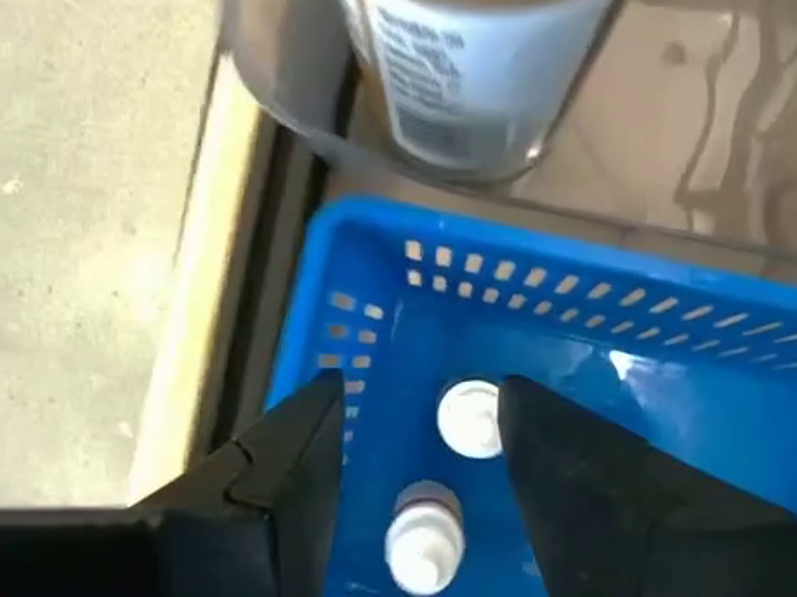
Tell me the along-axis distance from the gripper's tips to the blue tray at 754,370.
The approach-axis offset between the TCP and the blue tray is 4.1 centimeters.
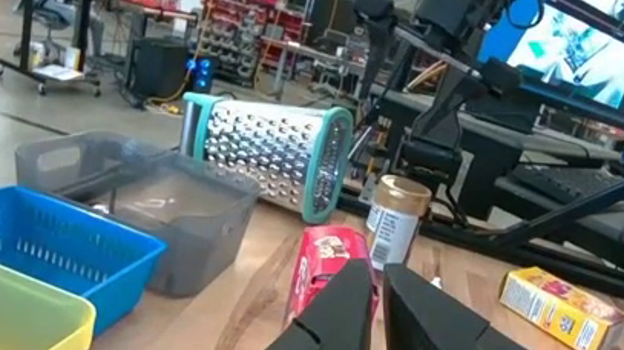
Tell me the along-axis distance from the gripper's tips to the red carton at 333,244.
The approach-axis offset between the TCP and the red carton at 333,244 is 19.2 centimeters.
